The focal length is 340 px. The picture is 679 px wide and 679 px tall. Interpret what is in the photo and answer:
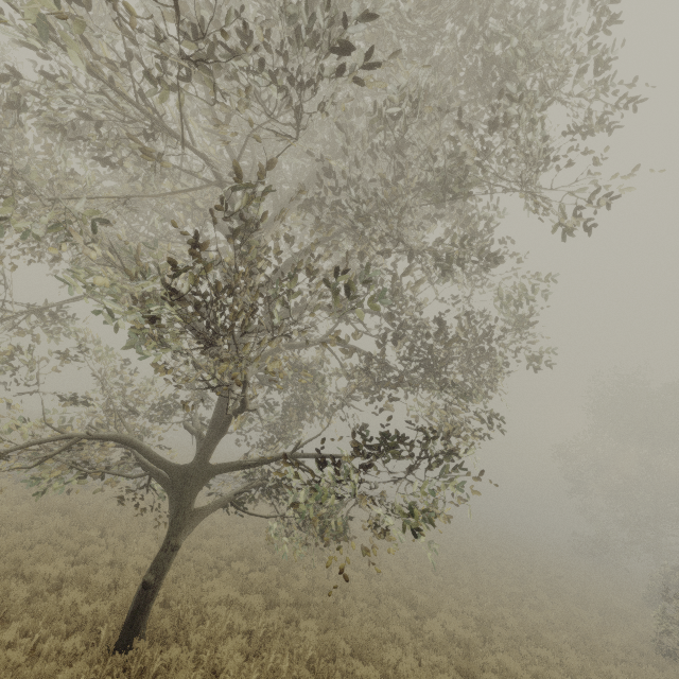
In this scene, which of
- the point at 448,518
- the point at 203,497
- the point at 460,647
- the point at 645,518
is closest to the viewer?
the point at 448,518

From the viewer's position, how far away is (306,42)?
11.7ft

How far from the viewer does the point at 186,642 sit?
7.53 m

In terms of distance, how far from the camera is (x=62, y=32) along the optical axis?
327 cm

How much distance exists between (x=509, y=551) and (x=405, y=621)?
2186 cm

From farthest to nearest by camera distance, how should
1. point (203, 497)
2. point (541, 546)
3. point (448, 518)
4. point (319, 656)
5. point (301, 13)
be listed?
point (541, 546)
point (203, 497)
point (319, 656)
point (448, 518)
point (301, 13)

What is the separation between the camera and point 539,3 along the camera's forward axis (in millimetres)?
7730

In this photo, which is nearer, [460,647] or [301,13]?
[301,13]

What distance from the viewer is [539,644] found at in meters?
11.8

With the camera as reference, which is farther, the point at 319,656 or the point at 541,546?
the point at 541,546

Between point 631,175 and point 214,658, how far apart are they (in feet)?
37.1

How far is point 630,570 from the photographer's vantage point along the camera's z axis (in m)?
34.8

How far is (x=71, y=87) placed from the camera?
15.8 ft

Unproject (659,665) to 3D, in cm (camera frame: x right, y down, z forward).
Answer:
(1192, 1216, 1266)

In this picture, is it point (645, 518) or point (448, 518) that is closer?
point (448, 518)

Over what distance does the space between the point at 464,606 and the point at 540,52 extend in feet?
59.2

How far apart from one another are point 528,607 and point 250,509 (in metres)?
14.7

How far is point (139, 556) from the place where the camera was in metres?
10.7

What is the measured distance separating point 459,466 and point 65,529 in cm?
1263

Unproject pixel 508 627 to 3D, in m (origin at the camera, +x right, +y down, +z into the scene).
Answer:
(6.56, 11.17, 13.16)

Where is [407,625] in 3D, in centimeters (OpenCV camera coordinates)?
(216, 902, 1071)

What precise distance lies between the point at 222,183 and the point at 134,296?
295cm
